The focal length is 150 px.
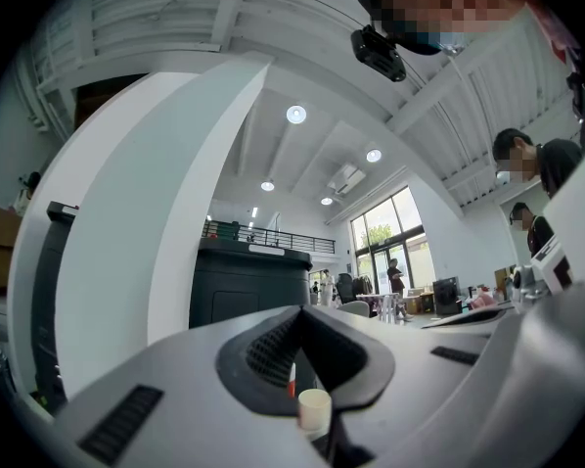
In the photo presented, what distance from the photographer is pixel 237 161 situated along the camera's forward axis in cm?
501.7

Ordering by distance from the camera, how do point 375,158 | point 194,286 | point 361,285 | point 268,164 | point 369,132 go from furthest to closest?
point 268,164 > point 361,285 > point 375,158 > point 369,132 > point 194,286

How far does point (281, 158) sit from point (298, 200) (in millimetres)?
2098

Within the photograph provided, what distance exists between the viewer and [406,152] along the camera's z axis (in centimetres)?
130.5

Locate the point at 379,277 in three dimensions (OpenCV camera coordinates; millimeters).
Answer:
(3173, 1608, 4818)

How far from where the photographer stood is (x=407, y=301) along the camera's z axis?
126.68 inches

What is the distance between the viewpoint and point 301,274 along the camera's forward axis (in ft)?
1.973

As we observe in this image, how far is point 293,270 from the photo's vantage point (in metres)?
0.585

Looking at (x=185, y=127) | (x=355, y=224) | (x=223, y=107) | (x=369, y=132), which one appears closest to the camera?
(x=185, y=127)

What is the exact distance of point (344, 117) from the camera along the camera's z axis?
1.085 m

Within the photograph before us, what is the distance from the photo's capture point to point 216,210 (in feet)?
17.272

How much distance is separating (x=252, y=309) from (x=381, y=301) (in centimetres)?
213.1

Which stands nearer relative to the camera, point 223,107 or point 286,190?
point 223,107

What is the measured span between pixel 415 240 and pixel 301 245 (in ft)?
13.648

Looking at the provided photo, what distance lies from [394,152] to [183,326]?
212.0 cm

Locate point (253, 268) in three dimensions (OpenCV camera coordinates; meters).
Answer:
(-0.136, 0.122, 0.504)

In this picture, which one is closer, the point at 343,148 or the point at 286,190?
the point at 343,148

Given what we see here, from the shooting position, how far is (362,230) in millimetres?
5794

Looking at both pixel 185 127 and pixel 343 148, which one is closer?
pixel 185 127

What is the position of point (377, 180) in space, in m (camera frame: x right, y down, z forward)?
(2.937, -1.872, 4.540)

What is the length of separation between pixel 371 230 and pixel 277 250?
5.821 m

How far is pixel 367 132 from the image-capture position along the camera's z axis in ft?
3.934

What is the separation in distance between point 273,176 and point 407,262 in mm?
5775
